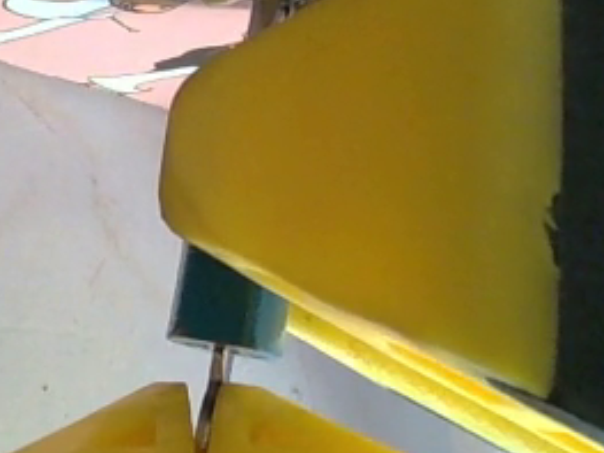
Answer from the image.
the spot at (x=244, y=56) depth (from camera) = 0.075 m
depth of the padlock at pixel (x=219, y=304) = 0.090 m
the spot at (x=467, y=352) camera range = 0.064 m
measured depth of the spot at (x=465, y=95) = 0.065 m
distance from camera to the spot at (x=513, y=293) = 0.063 m
shallower of the spot at (x=90, y=187) and the spot at (x=430, y=24) = the spot at (x=430, y=24)
the spot at (x=513, y=293) → the padlock at pixel (x=219, y=304) length = 0.035 m
distance the spot at (x=90, y=187) to the spot at (x=465, y=95) = 0.099 m
